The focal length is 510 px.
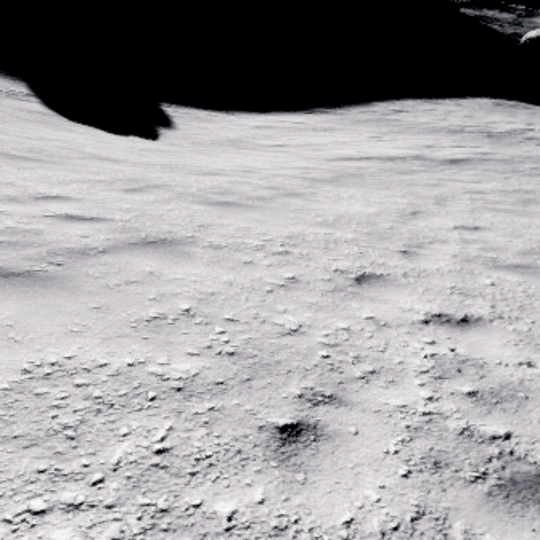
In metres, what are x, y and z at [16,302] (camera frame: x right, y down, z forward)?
(-1.75, 0.22, 3.61)

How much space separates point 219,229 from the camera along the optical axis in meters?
6.32

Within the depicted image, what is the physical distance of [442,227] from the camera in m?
8.02

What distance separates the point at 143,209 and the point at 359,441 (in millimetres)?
4856

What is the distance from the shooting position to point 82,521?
199cm

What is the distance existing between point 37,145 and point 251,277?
7.87 meters

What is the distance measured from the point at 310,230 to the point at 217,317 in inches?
128

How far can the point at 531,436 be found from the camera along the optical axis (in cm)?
290

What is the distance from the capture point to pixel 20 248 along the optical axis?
460 centimetres

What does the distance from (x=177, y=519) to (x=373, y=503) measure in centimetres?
85

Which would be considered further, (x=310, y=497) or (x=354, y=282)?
(x=354, y=282)

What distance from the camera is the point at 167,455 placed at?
2.40 meters

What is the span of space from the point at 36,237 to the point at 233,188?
171 inches

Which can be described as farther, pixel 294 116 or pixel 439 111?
pixel 439 111

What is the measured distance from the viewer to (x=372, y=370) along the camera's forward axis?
135 inches

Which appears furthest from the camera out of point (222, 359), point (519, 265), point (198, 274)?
point (519, 265)

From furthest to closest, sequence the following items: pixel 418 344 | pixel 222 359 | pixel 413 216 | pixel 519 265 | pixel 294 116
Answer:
pixel 294 116
pixel 413 216
pixel 519 265
pixel 418 344
pixel 222 359

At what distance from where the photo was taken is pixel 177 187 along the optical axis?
8.37 meters

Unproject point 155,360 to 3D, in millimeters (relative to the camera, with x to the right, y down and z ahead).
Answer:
(-695, 546, 3159)

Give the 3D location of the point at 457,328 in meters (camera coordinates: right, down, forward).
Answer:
(1.57, 0.48, 4.28)

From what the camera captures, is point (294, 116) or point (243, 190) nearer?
point (243, 190)

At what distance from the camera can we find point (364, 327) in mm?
4093

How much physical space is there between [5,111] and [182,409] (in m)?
14.7
